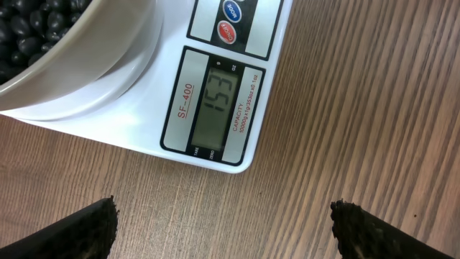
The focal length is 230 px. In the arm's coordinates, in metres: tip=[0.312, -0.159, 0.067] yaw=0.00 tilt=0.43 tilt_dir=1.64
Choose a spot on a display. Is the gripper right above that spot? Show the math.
Display: pixel (211, 126)
Spot straight below the gripper: (232, 172)
Gap right in the picture ~ -0.014 m
Gap up in the picture ~ 0.034 m
Picture right, in the arm's axes = (cos(yaw), sin(yaw)) = (cos(0.00), sin(0.00)) = (1.000, 0.000)
Picture up, in the arm's axes = (-sin(yaw), cos(yaw)) = (0.000, 1.000)
Move = gap right * picture right + gap up * picture up = -0.014 * (1.000, 0.000) + 0.034 * (0.000, 1.000) = (-0.014, 0.034) m
New position = tip + move = (0.312, -0.159) + (-0.014, 0.034) = (0.298, -0.125) m
Length of the move = sqrt((-0.014)**2 + 0.034**2) = 0.037 m
Lined up (within 0.02 m)? 0.037 >= 0.02, so no
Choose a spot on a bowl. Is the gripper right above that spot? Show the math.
Bowl: pixel (96, 42)
Spot straight below the gripper: (232, 172)
Gap right in the picture ~ -0.046 m
Gap up in the picture ~ 0.064 m
Picture right, in the arm's axes = (cos(yaw), sin(yaw)) = (cos(0.00), sin(0.00)) = (1.000, 0.000)
Picture up, in the arm's axes = (-sin(yaw), cos(yaw)) = (0.000, 1.000)
Move = gap right * picture right + gap up * picture up = -0.046 * (1.000, 0.000) + 0.064 * (0.000, 1.000) = (-0.046, 0.064) m
New position = tip + move = (0.312, -0.159) + (-0.046, 0.064) = (0.266, -0.095) m
Length of the move = sqrt((-0.046)**2 + 0.064**2) = 0.079 m
Lined up (within 0.02 m)? 0.079 >= 0.02, so no
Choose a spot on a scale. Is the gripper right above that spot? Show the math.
Scale: pixel (173, 107)
Spot straight below the gripper: (232, 172)
Gap right in the picture ~ -0.038 m
Gap up in the picture ~ 0.046 m
Picture right, in the arm's axes = (cos(yaw), sin(yaw)) = (cos(0.00), sin(0.00)) = (1.000, 0.000)
Picture up, in the arm's axes = (-sin(yaw), cos(yaw)) = (0.000, 1.000)
Move = gap right * picture right + gap up * picture up = -0.038 * (1.000, 0.000) + 0.046 * (0.000, 1.000) = (-0.038, 0.046) m
New position = tip + move = (0.312, -0.159) + (-0.038, 0.046) = (0.274, -0.113) m
Length of the move = sqrt((-0.038)**2 + 0.046**2) = 0.060 m
Lined up (within 0.02 m)? 0.060 >= 0.02, so no
